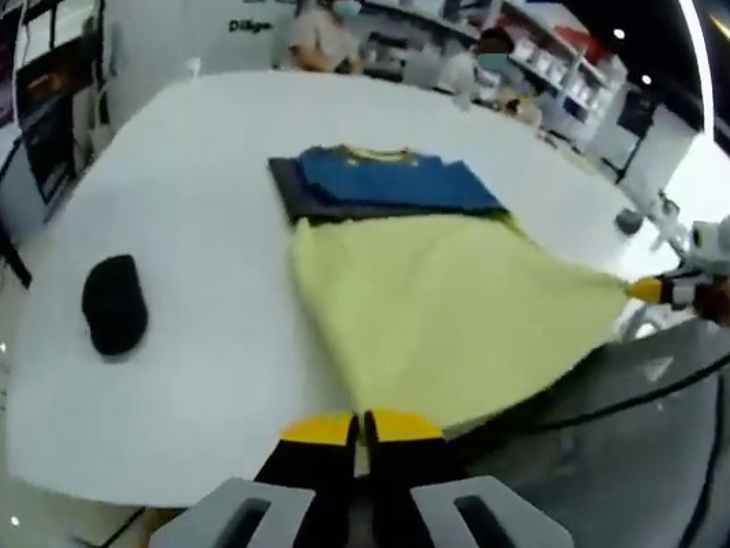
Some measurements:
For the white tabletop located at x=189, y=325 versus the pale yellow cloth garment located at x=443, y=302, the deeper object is the pale yellow cloth garment.
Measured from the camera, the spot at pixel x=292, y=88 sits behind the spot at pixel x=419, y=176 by 27.5 centimeters.
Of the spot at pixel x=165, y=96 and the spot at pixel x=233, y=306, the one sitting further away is the spot at pixel x=165, y=96.
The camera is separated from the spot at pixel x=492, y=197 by 43.6 centimeters.
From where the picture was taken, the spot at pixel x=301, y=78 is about 82.7 centimeters away.
